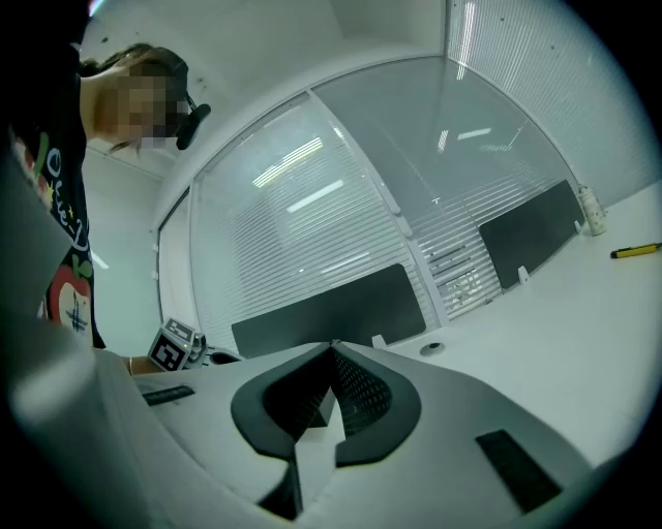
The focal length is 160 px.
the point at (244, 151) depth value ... 0.869 meters
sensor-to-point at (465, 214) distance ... 0.433 meters
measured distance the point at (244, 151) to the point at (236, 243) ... 0.696 meters
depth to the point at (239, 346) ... 0.621 meters
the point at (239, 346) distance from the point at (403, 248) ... 0.816 meters
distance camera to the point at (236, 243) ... 0.749 meters
